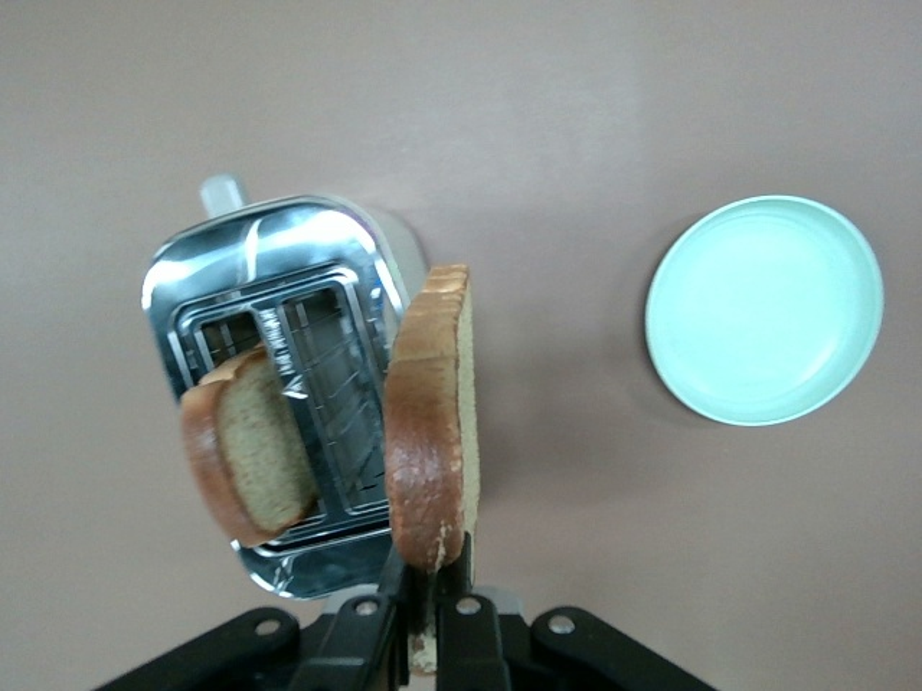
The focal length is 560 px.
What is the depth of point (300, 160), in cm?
48.2
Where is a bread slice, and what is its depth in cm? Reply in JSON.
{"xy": [241, 438], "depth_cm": 31.0}
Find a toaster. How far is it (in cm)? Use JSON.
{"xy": [306, 277], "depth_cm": 31.7}
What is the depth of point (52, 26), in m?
0.466
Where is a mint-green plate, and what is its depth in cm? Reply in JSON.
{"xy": [767, 298], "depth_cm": 49.0}
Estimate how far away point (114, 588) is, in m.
0.572
